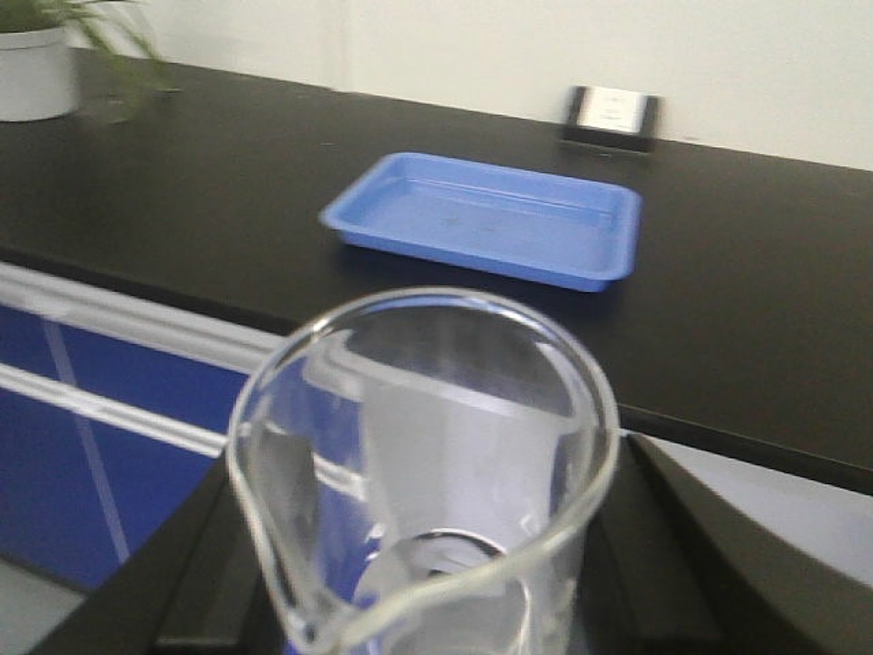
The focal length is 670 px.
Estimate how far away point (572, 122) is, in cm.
110.8
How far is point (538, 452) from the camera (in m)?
0.120
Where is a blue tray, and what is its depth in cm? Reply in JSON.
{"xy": [555, 231], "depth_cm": 81.3}
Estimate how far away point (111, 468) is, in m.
0.896
